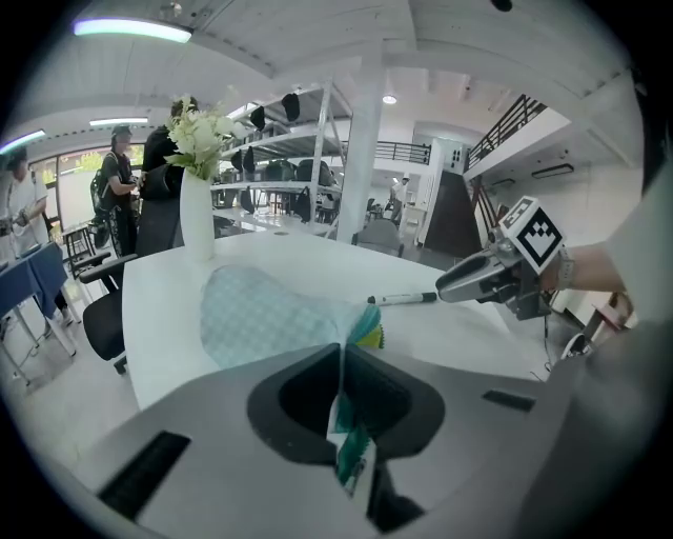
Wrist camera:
Operator: From point (400,243), how far is the pen at (405,298)? Answer in a sentence.
Robot: It comes to 1.4 metres.
Operator: From point (451,336), how far is point (289,141)? Answer in a sentence.
Robot: It comes to 1.7 metres.
Operator: From point (420,172), how far is point (385,144)? Answer in a sentence.
Robot: It comes to 1.8 metres.
Operator: From point (312,283), how far is point (408,150)? Answer in a sentence.
Robot: It comes to 7.2 metres.
Operator: In this picture, how far from the camera is point (420,172)? Tell me briefly.
Robot: Around 5.0 metres.
Operator: Which is nearer to us in this shot, point (451,336) or the pen at (405,298)? Tell me briefly.
Robot: Looks like point (451,336).
